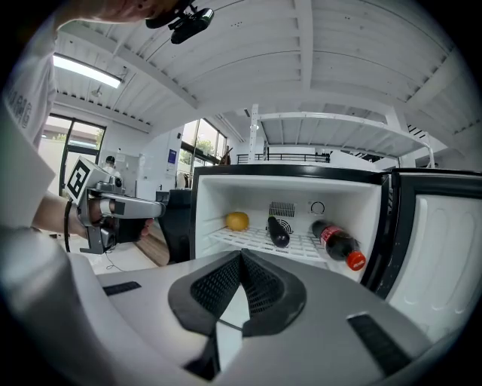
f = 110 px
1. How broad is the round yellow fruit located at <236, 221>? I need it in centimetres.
Close to 7.3 cm.
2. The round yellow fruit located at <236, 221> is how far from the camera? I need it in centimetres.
The camera is 32.9 cm from the round yellow fruit located at <236, 221>.
